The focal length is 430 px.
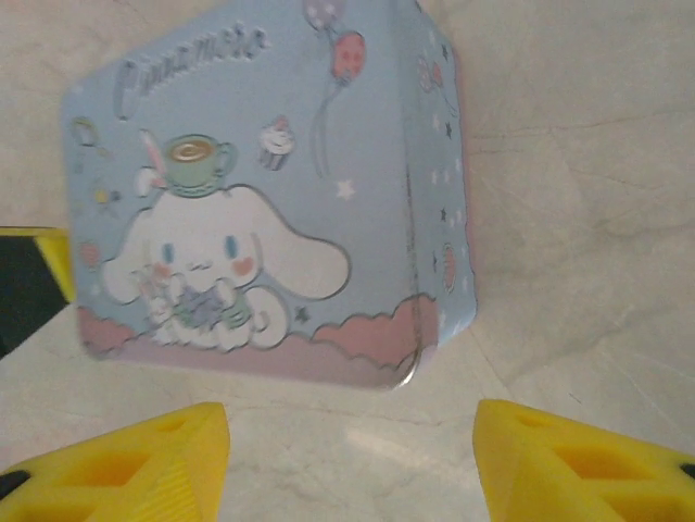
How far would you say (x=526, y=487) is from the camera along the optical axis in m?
0.068

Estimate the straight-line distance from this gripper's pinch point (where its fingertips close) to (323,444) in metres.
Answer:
0.148

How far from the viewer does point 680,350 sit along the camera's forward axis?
14.5 cm

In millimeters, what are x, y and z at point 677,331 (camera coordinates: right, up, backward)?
(115, -24, -145)

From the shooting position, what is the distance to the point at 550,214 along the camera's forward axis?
16.4cm

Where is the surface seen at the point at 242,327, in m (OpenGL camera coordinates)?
(-0.035, -0.023, -0.148)

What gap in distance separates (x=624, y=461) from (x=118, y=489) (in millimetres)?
76

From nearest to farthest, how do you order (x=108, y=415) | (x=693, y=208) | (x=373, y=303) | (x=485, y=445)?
(x=485, y=445)
(x=373, y=303)
(x=693, y=208)
(x=108, y=415)

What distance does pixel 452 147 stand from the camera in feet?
0.520

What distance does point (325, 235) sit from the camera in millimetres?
127

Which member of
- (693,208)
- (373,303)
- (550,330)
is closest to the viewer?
(373,303)

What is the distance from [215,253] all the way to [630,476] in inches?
5.15

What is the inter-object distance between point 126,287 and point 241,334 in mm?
68

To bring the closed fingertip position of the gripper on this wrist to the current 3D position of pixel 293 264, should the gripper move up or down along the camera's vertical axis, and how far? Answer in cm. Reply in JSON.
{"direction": "up", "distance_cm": 3.4}

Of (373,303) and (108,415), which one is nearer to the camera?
(373,303)

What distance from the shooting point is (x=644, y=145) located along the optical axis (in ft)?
0.482

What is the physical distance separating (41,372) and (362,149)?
1.352 feet

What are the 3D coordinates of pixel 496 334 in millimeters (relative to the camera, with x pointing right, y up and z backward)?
(64, -30, -177)

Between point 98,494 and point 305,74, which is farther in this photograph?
point 305,74

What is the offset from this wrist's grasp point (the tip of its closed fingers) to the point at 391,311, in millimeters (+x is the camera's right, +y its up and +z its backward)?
(12, 22, -25)

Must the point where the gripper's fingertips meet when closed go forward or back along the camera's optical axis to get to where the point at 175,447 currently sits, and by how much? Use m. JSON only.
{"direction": "back", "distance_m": 0.022}

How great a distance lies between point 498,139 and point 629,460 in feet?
0.441

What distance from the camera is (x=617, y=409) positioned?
15.6cm

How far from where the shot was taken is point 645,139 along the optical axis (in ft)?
0.481

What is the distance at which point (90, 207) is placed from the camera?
0.637 ft

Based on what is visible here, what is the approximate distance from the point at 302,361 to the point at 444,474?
0.105 metres
